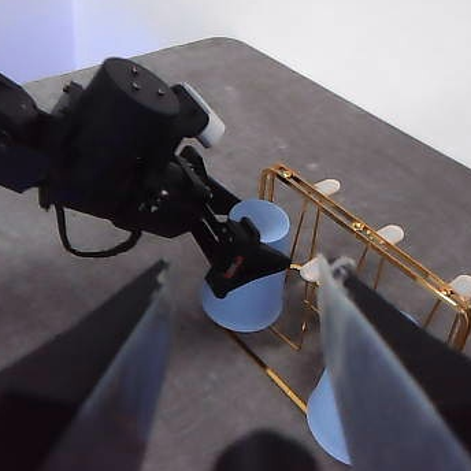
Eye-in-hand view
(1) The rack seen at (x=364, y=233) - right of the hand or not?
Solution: Yes.
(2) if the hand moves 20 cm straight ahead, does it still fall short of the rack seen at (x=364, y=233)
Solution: Yes.
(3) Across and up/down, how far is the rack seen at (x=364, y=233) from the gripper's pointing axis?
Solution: 9.3 cm right, then 18.3 cm down.
